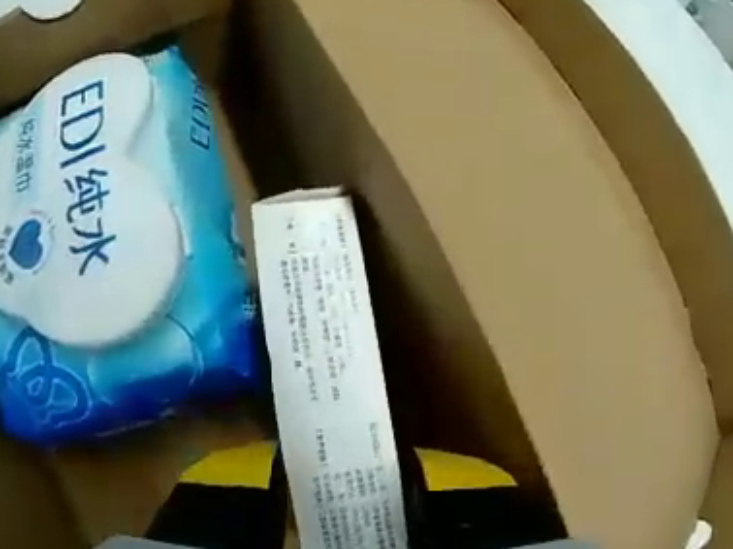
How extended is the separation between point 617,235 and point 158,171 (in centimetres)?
16.0

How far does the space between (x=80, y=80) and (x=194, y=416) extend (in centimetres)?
13.6

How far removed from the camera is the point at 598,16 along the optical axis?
5.97 inches

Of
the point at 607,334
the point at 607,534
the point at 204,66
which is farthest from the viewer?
the point at 204,66

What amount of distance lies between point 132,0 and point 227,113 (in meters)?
0.074

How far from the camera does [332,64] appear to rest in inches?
3.65

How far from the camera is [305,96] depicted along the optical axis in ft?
0.373

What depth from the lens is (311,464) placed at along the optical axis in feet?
0.296

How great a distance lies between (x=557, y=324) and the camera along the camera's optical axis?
9.3 centimetres

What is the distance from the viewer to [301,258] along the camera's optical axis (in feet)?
0.341

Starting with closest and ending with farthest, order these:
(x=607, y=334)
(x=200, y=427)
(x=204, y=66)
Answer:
(x=607, y=334) → (x=200, y=427) → (x=204, y=66)

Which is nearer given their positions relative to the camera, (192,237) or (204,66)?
(192,237)

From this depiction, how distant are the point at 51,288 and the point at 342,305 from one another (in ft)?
0.271

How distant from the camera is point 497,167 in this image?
4.19 inches

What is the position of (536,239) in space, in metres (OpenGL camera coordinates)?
(0.045, 0.009, -0.102)

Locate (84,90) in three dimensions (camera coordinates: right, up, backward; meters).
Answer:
(-0.100, 0.066, -0.110)

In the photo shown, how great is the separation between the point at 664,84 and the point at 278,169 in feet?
1.309

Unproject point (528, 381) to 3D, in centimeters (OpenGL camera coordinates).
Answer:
(3.5, -2.3, -8.1)

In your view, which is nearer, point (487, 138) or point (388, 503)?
point (388, 503)

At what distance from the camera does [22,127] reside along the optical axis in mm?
102

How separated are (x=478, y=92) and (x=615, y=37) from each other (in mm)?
108

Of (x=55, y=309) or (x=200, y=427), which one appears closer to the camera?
(x=55, y=309)

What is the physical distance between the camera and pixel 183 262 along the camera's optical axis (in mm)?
102
